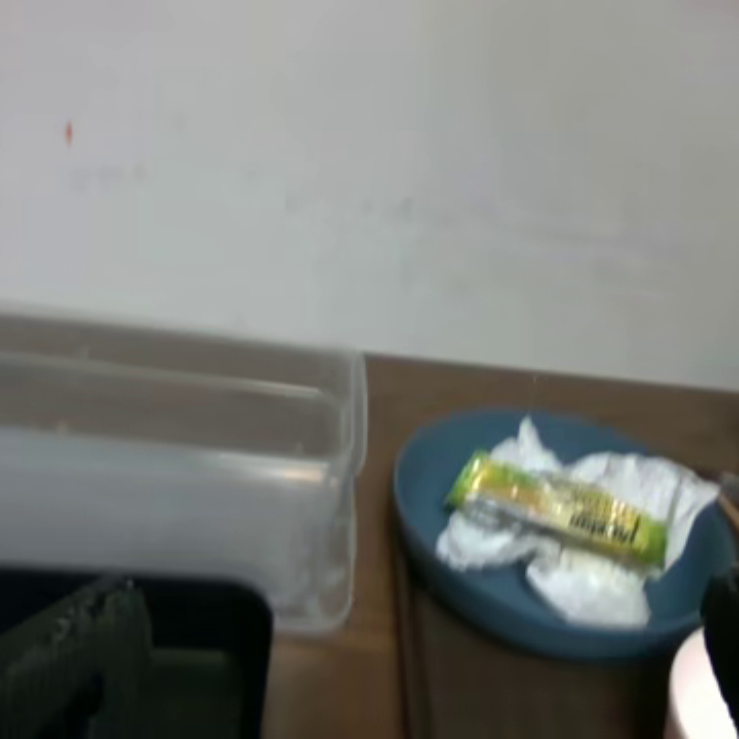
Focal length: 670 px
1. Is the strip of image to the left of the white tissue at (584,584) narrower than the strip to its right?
No
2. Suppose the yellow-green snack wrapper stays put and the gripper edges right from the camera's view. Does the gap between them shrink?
Yes
